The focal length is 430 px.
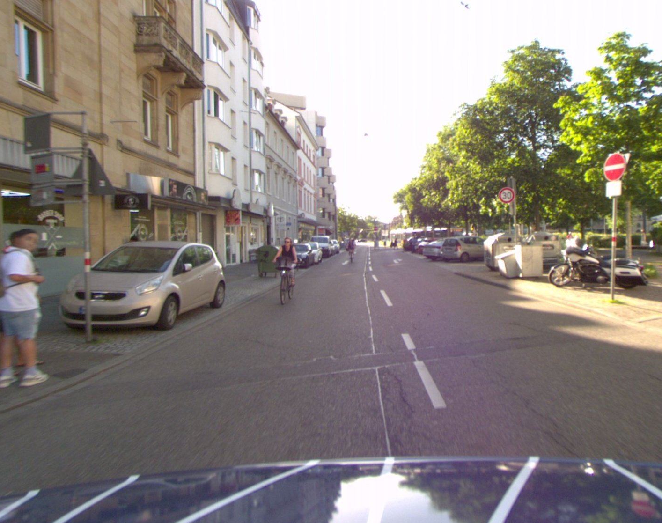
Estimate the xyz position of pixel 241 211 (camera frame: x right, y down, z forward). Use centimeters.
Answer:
(-473, -279, 2431)

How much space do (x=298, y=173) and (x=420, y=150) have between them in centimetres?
2732

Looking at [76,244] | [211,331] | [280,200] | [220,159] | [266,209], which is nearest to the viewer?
[211,331]

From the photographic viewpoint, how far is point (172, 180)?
18.2 metres

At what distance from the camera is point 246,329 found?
28.7 ft

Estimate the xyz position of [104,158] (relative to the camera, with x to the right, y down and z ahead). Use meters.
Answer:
(-6.58, -3.07, 13.63)

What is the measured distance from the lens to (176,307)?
8.51m

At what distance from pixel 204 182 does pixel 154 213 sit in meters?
6.76

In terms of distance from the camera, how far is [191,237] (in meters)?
19.9

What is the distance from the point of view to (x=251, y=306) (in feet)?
38.6

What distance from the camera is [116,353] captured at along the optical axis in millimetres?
7246

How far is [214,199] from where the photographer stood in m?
20.7

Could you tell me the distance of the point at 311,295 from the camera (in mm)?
13485

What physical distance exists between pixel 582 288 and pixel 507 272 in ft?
11.0

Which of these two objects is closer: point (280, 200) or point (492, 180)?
point (492, 180)

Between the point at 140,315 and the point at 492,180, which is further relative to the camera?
the point at 492,180

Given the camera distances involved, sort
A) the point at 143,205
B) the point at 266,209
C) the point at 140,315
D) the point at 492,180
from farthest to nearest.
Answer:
1. the point at 266,209
2. the point at 492,180
3. the point at 143,205
4. the point at 140,315

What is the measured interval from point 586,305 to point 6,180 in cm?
1221

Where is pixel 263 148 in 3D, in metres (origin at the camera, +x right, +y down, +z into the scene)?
(-4.74, -8.41, 32.35)

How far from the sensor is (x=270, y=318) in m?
9.78

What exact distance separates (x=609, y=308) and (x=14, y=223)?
15645 mm

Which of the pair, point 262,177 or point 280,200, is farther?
point 280,200

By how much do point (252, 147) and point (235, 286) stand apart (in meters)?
15.3
